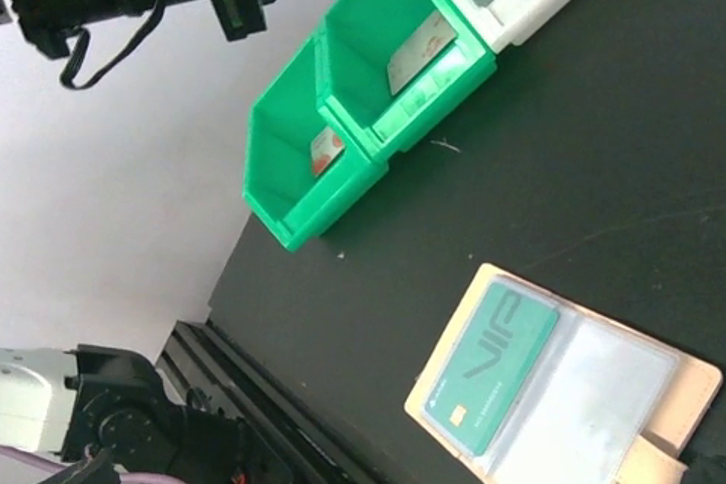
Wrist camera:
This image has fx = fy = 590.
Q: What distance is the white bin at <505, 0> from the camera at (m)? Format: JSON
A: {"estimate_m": 0.394}
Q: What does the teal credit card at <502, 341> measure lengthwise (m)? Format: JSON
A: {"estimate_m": 0.089}
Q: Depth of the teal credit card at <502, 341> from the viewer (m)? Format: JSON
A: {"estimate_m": 0.325}
